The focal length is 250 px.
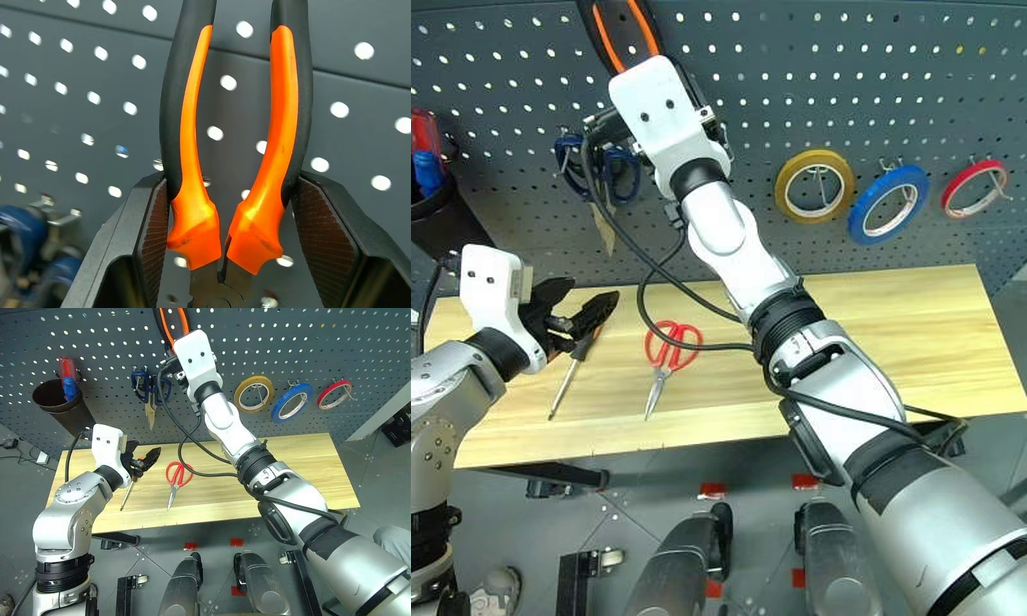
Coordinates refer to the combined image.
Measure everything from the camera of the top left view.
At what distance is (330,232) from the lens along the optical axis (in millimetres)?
69

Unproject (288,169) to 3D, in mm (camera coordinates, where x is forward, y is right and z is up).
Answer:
(81, 28, -5)

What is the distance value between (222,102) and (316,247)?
7.2cm

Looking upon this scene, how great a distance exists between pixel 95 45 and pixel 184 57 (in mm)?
76

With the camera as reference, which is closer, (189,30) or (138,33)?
(189,30)

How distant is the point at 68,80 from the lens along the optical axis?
13.6cm

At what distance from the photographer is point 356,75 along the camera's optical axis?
105 mm

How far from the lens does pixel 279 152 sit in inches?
3.18

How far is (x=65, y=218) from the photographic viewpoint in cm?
14.2

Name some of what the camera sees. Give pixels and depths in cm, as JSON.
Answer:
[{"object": "orange-handled pliers", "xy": [277, 135], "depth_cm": 8.2}]

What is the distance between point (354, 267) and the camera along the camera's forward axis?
0.060 m

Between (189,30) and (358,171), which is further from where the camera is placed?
(358,171)

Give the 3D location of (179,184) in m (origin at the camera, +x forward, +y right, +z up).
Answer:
(0.083, -0.007, -0.010)

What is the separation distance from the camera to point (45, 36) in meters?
0.135

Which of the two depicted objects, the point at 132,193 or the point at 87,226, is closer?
the point at 132,193

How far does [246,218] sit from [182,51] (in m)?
0.057

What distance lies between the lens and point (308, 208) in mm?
82

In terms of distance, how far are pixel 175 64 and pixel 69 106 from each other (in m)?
0.086
